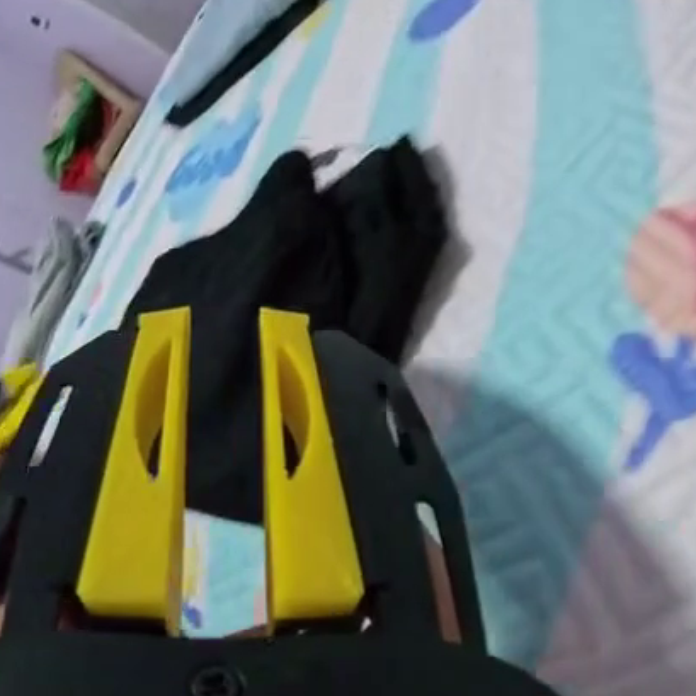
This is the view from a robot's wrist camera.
Which is nearer to us in this shot, the point at <501, 618> or the point at <67, 279>?

the point at <501, 618>

Is the point at <26, 136> less than 83 cm away from where the picture was taken? Yes or no?

no

How far is the point at <77, 154> from me, looking through this camera?

~202.2 cm

Give me the depth of the point at <268, 285>.

~25.2 cm

How much distance separates the camera from the point at <336, 240>?

~25.4 cm

Quick check: how far is the point at <501, 618> from the point at <336, 240>?

~19.1 cm

